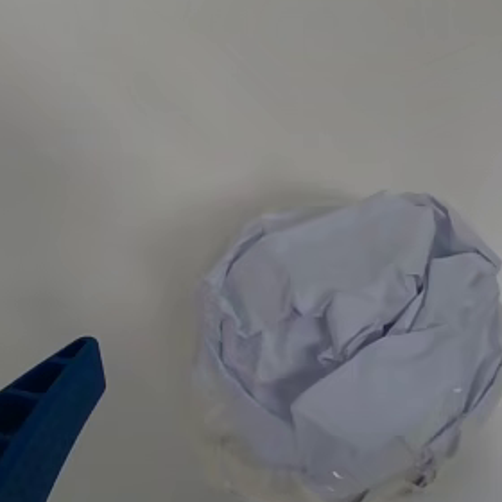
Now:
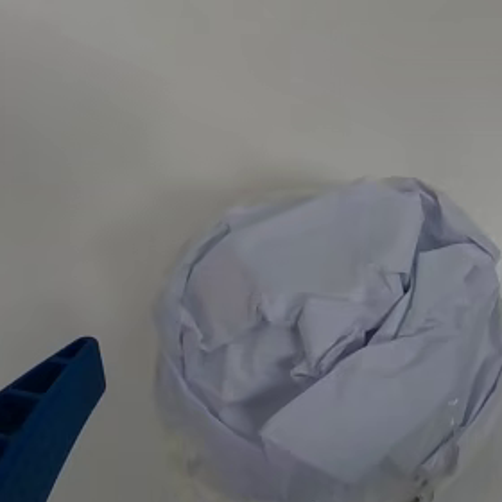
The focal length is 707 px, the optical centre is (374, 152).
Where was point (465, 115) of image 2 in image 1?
[471, 141]
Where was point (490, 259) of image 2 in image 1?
[493, 267]
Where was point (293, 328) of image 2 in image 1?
[321, 319]
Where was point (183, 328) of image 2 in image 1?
[223, 317]
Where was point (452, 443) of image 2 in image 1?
[455, 427]
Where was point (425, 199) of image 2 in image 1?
[437, 213]
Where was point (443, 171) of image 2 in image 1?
[449, 190]
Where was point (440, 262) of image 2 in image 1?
[449, 268]
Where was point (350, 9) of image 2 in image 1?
[370, 40]
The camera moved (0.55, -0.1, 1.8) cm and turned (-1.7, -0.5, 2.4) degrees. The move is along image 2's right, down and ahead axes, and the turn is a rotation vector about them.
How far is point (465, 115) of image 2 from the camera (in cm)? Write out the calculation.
In image 1: (471, 141)
Lens distortion: small
Corrected for the turn = (471, 141) rotated by (1.7, 0.5, -2.4) degrees = (476, 116)
Parallax in x = 476 - 465 = 11 px
Pixels from centre = 476 - 374 = 102 px
Depth = (focal length * move right - pixels from centre * move ahead) / parallax = (707 * 0.55 - 102 * 1.8) / 11 = (388.85 - 183.6) / 11 = 205.25 / 11 = 18.7 cm
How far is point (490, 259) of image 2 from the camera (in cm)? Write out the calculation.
In image 1: (493, 267)
Lens distortion: small
Corrected for the turn = (493, 267) rotated by (1.7, 0.5, -2.4) degrees = (503, 241)
Parallax in y = 241 - 259 = -18 px
Pixels from centre = 241 - 152 = 89 px
Depth = (focal length * move down - pixels from centre * move ahead) / parallax = (707 * (-0.1) - 89 * 1.8) / (-18) = (-70.7 - 160.2) / (-18) = -230.9 / (-18) = 12.8 cm
